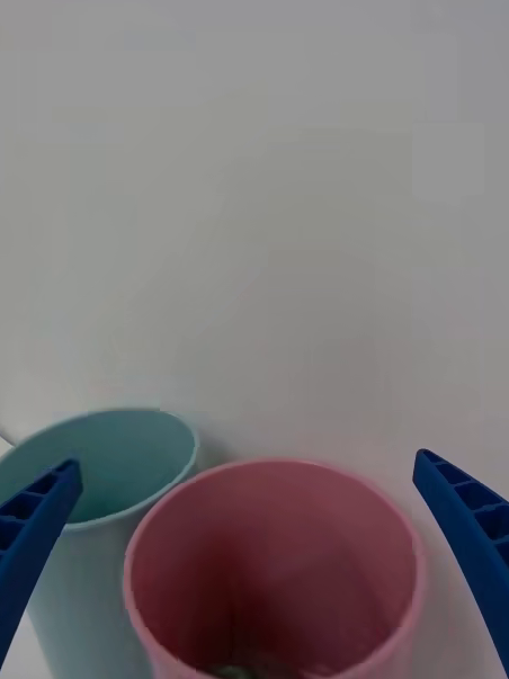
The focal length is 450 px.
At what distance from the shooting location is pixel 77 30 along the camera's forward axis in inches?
14.30

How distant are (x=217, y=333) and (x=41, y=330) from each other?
32.6cm

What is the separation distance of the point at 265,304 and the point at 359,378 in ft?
0.286

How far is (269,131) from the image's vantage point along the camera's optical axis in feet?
0.933

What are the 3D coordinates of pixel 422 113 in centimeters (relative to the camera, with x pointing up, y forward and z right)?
(11.6, 22.8, 8.6)

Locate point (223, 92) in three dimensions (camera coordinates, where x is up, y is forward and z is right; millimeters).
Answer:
(166, 296, -21)

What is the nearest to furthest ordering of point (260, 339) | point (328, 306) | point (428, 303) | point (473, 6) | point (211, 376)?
point (473, 6)
point (428, 303)
point (328, 306)
point (260, 339)
point (211, 376)

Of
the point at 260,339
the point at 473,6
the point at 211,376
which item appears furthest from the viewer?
the point at 211,376

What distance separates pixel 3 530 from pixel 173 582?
231 mm

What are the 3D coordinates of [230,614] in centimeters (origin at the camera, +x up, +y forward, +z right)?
(-22.7, 36.0, -2.0)

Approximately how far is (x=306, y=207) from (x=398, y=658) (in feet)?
0.813

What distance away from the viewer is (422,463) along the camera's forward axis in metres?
0.136

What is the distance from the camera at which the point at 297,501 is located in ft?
1.051

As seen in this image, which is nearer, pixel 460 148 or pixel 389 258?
pixel 460 148

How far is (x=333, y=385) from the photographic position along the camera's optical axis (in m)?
0.313

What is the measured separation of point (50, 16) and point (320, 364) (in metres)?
0.378

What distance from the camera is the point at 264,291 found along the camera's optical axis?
0.326m

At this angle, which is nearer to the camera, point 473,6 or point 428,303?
point 473,6

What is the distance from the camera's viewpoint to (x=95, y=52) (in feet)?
1.177

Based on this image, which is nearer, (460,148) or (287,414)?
(460,148)

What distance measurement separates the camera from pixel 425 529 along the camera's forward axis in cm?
30.4

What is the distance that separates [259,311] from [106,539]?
0.617 feet

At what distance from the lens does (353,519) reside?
0.297 meters
